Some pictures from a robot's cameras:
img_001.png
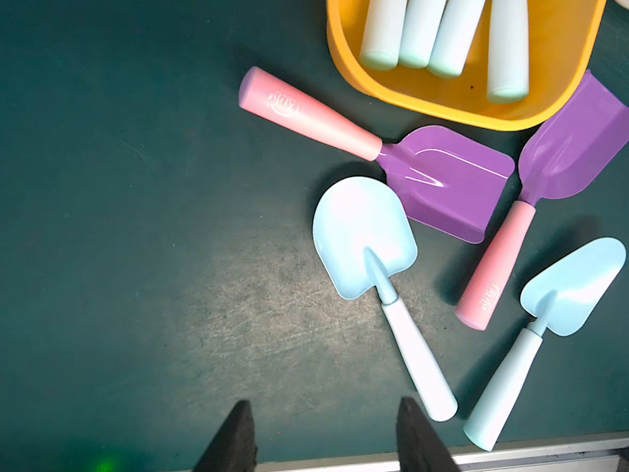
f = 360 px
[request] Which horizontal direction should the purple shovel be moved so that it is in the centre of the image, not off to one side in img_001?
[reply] left
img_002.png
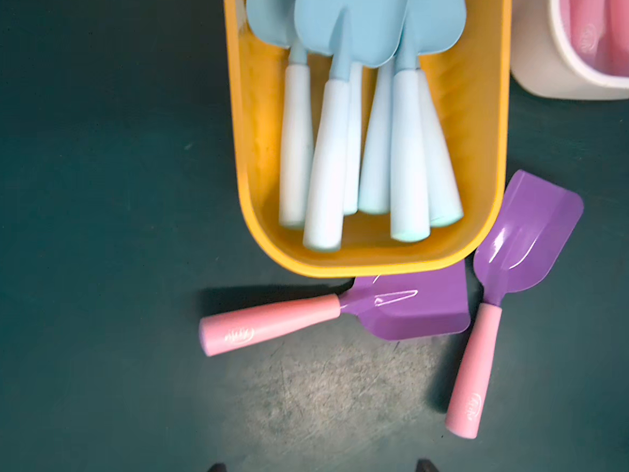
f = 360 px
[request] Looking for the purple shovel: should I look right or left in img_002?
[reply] right
